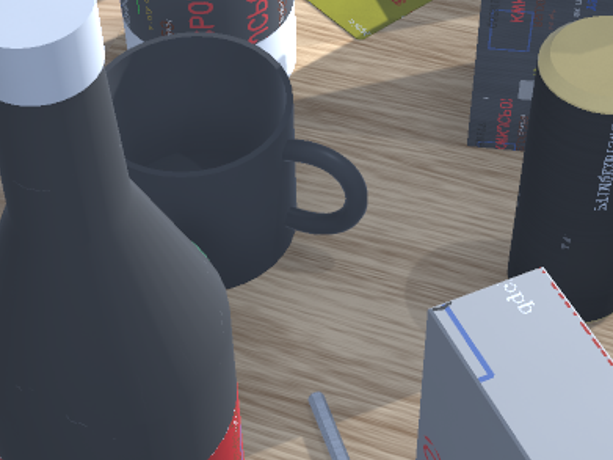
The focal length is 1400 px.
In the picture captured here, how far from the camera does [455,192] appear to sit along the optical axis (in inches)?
26.49

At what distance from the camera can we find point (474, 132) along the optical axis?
684 mm

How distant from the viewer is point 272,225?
624 millimetres

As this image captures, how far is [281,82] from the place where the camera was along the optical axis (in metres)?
0.62

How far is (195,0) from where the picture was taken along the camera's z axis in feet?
2.15

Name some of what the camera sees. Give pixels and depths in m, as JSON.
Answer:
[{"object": "mug", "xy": [215, 124], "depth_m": 0.676}, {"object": "bottle", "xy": [99, 338], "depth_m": 0.355}, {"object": "can", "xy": [594, 157], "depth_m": 0.539}]

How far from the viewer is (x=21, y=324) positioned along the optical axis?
1.168ft
